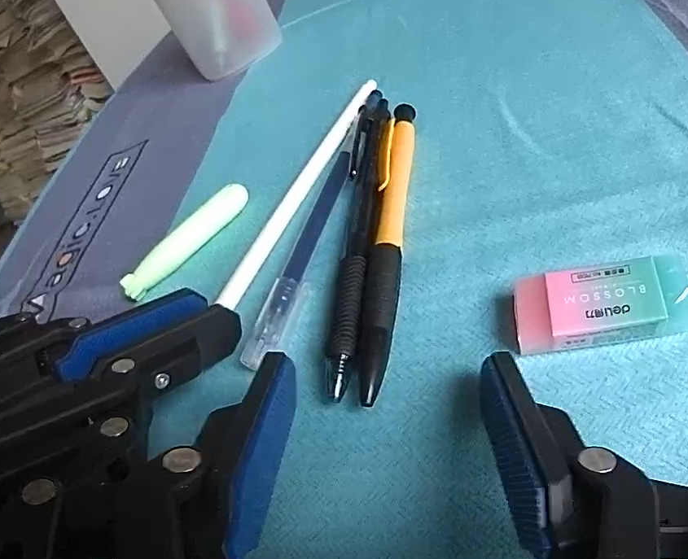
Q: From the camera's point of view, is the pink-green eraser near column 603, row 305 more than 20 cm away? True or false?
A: false
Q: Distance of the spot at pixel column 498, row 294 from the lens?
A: 13.9 cm
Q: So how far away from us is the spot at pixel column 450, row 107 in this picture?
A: 20.3 cm
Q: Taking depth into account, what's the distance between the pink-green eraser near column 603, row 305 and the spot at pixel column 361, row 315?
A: 6.8 cm
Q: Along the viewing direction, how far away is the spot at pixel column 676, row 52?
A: 16.9 cm
